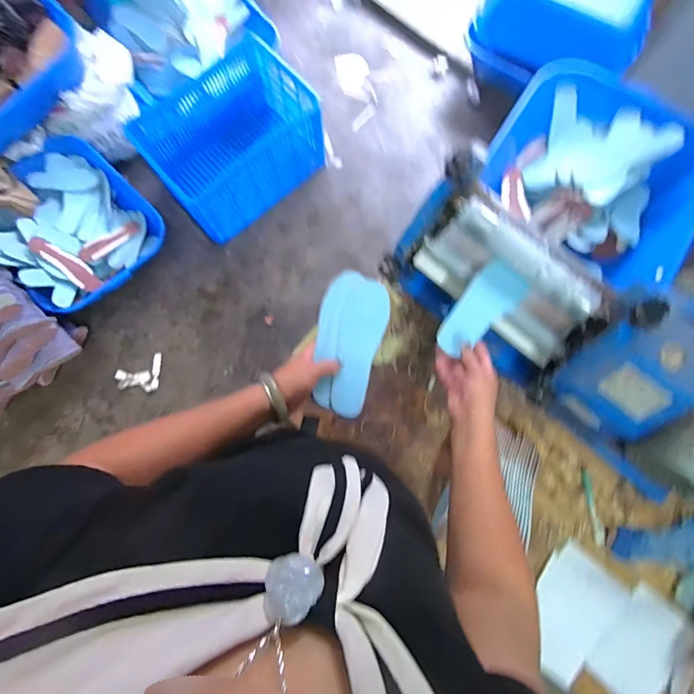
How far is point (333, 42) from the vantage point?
184.3 cm

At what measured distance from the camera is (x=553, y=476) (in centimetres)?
77.3

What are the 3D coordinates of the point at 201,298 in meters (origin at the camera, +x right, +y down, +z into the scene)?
(-0.554, -0.185, 1.532)

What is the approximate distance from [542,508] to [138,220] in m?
1.583

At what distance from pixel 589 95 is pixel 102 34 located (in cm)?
157.5

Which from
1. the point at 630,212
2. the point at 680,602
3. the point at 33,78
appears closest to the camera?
the point at 680,602

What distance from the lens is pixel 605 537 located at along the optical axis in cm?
74.1

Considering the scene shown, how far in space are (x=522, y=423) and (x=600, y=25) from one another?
4.644 ft

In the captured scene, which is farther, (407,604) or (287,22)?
(287,22)

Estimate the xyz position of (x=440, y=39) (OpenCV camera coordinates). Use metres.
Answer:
(0.408, -1.343, 1.752)

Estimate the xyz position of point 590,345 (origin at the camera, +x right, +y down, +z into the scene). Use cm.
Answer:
(38.0, -0.2, 62.7)

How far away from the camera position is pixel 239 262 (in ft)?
5.073

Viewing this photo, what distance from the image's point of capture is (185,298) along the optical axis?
153.5cm

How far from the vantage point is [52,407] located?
1448 mm

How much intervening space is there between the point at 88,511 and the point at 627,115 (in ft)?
4.551

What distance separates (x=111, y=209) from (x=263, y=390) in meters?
1.424

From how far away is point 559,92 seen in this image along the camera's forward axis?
1.074 metres

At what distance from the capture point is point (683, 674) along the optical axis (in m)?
0.679

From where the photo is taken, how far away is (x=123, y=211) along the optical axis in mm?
1561

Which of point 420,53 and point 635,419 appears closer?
point 635,419

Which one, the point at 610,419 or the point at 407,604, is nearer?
the point at 407,604

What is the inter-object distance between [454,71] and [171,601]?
6.837 feet

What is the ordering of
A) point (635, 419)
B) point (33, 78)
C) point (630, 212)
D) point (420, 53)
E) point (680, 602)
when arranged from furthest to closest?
point (420, 53)
point (33, 78)
point (630, 212)
point (680, 602)
point (635, 419)
